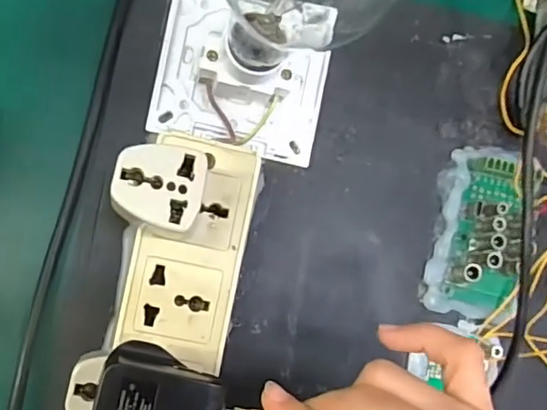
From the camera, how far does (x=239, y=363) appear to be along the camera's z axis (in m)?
0.284

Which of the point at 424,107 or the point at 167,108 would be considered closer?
the point at 167,108

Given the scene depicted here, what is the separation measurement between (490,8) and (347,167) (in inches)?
4.86

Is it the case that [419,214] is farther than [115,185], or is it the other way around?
[419,214]

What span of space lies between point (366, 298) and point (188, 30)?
169 millimetres

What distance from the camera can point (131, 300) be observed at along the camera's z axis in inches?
9.72

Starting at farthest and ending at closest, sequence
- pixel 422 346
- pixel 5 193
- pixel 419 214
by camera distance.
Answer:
pixel 419 214
pixel 5 193
pixel 422 346

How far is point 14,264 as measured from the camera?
292 millimetres

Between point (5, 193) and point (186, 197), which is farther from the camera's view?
point (5, 193)

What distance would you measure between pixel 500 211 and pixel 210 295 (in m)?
0.160

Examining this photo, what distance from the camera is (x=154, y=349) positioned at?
0.210m

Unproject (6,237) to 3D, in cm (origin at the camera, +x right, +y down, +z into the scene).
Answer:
(-14.9, 1.7, 28.8)

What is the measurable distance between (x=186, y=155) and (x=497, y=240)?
6.79 inches

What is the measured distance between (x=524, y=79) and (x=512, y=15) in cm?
5.4

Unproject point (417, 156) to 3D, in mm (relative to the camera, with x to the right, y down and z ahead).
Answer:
(77, -25, 327)

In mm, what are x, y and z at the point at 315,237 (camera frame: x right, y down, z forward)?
(21, 18, 302)

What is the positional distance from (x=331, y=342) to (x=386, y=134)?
119 millimetres

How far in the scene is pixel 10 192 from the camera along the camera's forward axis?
0.290 metres

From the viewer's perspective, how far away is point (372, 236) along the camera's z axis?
0.312 m

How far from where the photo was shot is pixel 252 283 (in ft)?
0.960

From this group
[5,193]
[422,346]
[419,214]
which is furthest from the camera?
[419,214]

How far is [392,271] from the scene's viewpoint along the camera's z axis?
31.1 centimetres

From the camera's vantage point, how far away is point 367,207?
314 mm
